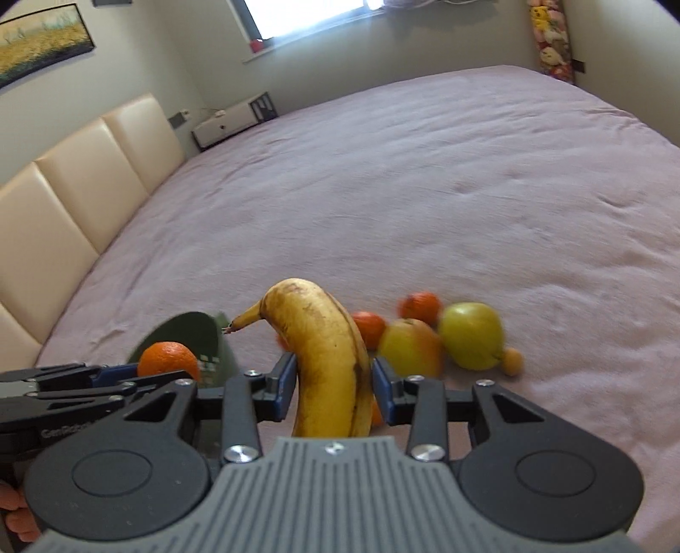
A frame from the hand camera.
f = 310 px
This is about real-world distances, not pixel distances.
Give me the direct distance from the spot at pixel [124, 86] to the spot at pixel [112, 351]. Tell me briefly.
Straight line: 167.9 centimeters.
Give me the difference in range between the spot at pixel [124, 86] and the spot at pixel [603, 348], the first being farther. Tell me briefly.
Roughly 104.8 centimeters farther from the camera.
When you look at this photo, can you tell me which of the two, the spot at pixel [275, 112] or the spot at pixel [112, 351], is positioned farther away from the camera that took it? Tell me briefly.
The spot at pixel [275, 112], I'd say.
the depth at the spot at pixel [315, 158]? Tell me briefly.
Approximately 84.4 centimeters.
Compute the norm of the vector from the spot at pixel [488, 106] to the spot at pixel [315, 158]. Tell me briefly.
That's roughly 54.4 centimeters.
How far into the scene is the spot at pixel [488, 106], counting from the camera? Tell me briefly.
It's 75.3 centimeters away.
